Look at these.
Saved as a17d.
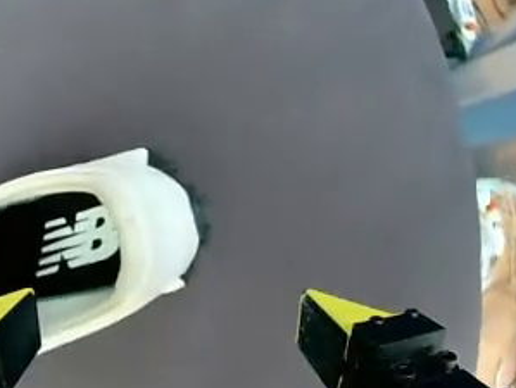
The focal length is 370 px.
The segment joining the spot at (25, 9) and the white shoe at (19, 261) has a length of 18.4 centimeters.
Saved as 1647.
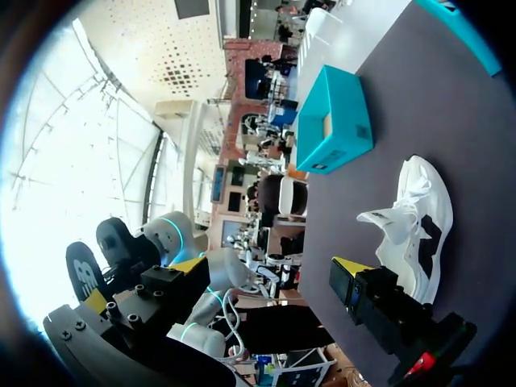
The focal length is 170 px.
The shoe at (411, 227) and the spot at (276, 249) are 248.7 centimeters apart.
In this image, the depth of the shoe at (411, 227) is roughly 17.4 centimeters.
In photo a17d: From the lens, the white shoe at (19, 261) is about 16.8 centimeters away.
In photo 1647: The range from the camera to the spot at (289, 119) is 448.8 centimeters.
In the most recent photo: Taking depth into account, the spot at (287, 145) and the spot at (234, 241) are 314.8 centimeters apart.
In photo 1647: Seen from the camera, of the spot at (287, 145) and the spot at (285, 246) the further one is the spot at (287, 145).
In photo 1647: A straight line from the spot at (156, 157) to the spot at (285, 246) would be 784.3 centimeters long.
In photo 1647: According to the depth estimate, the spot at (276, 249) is 254.2 centimeters from the camera.
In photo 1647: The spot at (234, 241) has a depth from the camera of 442.0 centimeters.
